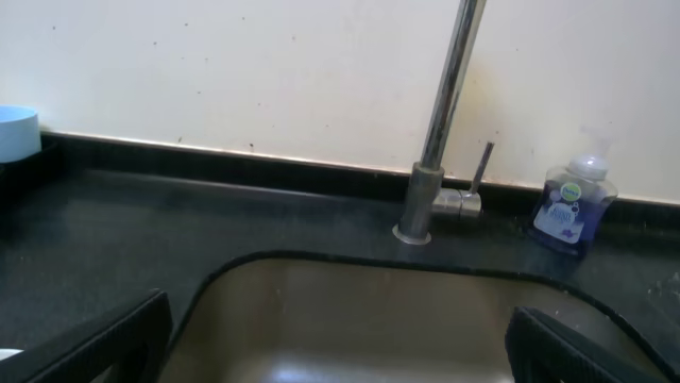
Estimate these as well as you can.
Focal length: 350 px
Q1. Please tell me the depth of the back wall at (266,73) as seen from the camera.
A1. roughly 41.4 cm

Q2. Camera distance of point (86,90)?
A2. roughly 41.8 cm

Q3. I'd like the distance from the camera to point (378,331).
A3. roughly 32.1 cm

Q4. Depth reading at the blue cup at (16,130)?
A4. roughly 37.1 cm

